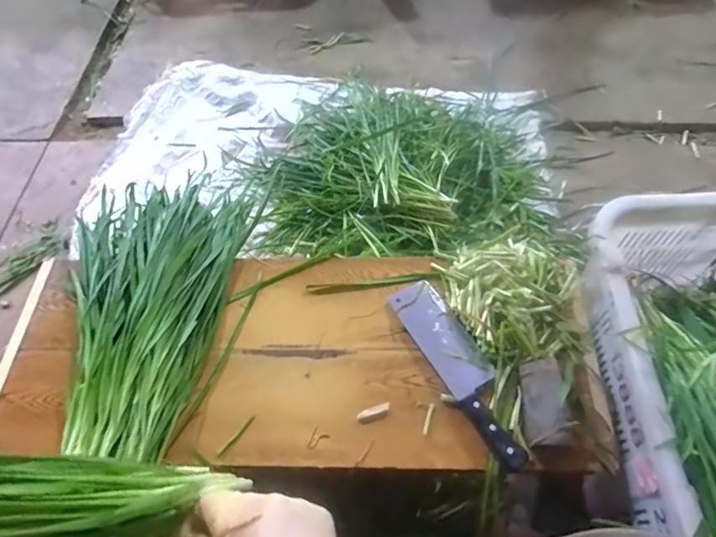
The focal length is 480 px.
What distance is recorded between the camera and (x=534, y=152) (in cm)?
120.0

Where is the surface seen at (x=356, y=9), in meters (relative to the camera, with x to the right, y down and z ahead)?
(-0.005, -0.863, 1.588)

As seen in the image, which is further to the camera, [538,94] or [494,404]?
[538,94]

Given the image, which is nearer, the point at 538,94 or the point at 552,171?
the point at 552,171

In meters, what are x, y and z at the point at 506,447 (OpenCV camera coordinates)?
(0.179, 0.216, 0.569)

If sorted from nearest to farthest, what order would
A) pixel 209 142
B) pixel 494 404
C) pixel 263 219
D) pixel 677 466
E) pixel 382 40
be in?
pixel 677 466 < pixel 494 404 < pixel 263 219 < pixel 209 142 < pixel 382 40

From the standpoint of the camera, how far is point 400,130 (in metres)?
1.117

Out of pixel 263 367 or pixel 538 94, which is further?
pixel 538 94

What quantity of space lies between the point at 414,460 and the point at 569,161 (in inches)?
36.24

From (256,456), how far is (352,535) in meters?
0.176

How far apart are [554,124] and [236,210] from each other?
909 mm

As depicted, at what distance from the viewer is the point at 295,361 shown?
0.664 metres

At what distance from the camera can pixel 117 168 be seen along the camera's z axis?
1.209 m

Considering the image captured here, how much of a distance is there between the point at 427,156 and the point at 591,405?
0.655 meters

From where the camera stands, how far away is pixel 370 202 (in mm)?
1034

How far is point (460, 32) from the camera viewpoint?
5.390 ft

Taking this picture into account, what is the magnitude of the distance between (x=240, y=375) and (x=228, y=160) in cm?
73.1

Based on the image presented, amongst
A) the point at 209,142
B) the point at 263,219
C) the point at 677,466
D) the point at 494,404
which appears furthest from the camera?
the point at 209,142

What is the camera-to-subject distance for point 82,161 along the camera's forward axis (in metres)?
1.267

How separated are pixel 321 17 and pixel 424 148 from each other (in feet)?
2.669

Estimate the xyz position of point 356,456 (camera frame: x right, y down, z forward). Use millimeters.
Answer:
(-2, 236, 599)

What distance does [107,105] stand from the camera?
4.698 ft

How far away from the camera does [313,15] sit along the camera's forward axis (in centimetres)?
161.3
